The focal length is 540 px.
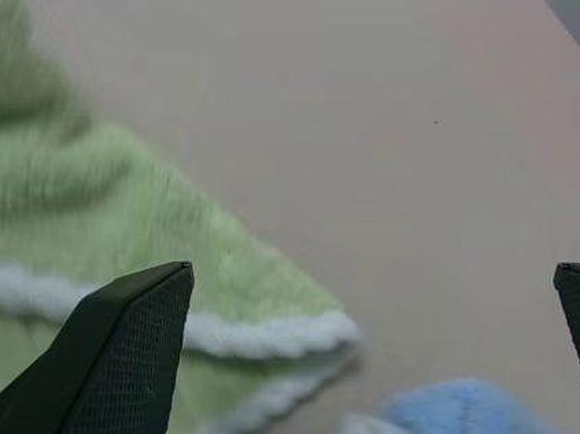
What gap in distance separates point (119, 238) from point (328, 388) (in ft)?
0.240

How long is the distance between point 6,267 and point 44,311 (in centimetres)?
1.3

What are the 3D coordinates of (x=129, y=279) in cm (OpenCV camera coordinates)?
(-2.6, 1.0, 9.0)

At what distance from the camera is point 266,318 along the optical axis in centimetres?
15.4

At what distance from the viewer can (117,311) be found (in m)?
0.075

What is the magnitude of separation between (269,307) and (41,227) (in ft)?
0.207

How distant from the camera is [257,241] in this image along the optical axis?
0.166 meters

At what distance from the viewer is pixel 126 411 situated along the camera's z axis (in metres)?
0.073

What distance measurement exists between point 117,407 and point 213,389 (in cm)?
7.7

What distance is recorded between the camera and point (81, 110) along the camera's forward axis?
15.0 centimetres

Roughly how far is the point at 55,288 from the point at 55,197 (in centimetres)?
2.3

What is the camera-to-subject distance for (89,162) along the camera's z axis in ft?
0.483

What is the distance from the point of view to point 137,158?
0.157 meters

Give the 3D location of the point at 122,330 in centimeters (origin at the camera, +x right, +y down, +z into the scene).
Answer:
(-2.2, 1.5, 7.3)

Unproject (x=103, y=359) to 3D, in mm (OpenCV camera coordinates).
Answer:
(-23, 18, 67)

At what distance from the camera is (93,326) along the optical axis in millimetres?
72

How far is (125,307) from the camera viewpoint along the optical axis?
0.076 m

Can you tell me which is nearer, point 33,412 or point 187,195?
point 33,412

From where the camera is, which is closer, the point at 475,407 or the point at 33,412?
the point at 33,412

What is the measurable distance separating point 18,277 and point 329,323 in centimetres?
8.5
